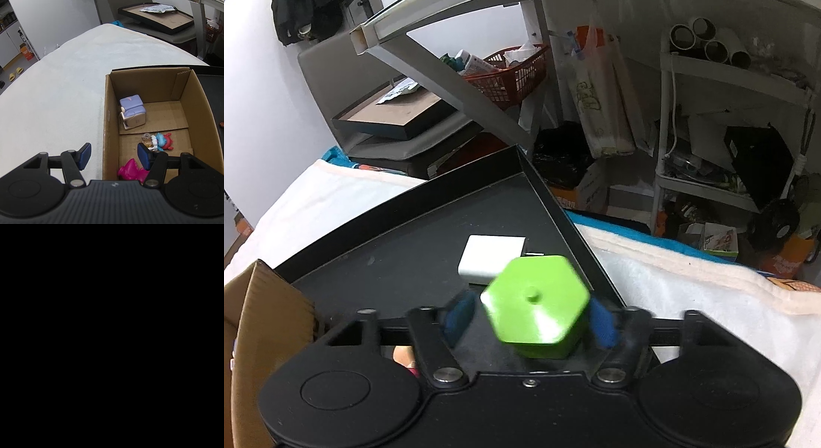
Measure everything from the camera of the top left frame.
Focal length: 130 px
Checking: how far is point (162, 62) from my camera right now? Somewhere near 339 millimeters.
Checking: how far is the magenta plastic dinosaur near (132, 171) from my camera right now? Somewhere near 176 millimeters.
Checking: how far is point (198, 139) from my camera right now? Somewhere near 172 millimeters.
